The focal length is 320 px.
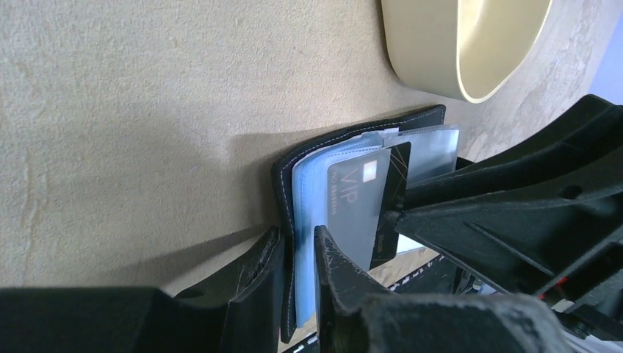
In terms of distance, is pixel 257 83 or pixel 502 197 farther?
pixel 502 197

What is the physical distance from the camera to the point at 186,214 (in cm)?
12.5

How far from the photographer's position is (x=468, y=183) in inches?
7.11

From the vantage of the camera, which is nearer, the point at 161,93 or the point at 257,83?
the point at 161,93

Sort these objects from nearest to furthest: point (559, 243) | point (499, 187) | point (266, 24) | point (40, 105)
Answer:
point (40, 105) → point (266, 24) → point (559, 243) → point (499, 187)

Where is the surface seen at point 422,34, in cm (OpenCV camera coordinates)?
(4.6, -6.3, 13.7)

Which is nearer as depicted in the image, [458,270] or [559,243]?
[559,243]

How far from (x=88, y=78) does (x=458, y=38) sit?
131 millimetres

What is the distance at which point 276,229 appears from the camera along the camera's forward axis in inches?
5.26

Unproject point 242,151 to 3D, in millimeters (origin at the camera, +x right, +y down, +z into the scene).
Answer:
(-31, -11, 131)

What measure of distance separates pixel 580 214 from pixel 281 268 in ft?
0.463

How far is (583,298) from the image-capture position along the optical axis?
0.155 m

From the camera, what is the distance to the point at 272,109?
0.437ft

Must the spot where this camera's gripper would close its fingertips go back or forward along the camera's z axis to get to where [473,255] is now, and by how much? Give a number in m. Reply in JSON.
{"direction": "forward", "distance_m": 0.024}

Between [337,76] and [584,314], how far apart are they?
373 millimetres

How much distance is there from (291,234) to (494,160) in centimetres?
12.4

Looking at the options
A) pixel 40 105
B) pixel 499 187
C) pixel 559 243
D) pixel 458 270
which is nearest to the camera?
pixel 40 105

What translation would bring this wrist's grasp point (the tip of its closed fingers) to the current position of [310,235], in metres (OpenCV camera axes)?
(0.005, 0.001, 0.000)

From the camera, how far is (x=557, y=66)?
0.368 m

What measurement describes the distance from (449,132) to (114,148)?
17.3 centimetres

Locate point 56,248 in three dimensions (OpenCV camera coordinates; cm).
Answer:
(-8.2, 2.2, 9.9)

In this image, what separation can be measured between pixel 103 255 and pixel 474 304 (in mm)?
120

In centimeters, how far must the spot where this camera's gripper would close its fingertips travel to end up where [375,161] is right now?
5.2

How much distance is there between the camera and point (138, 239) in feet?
0.379

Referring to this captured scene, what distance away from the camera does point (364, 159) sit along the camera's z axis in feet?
0.509

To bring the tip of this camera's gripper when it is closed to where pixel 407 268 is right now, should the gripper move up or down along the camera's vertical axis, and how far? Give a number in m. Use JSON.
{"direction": "down", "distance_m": 0.057}

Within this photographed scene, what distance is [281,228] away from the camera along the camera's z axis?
146mm
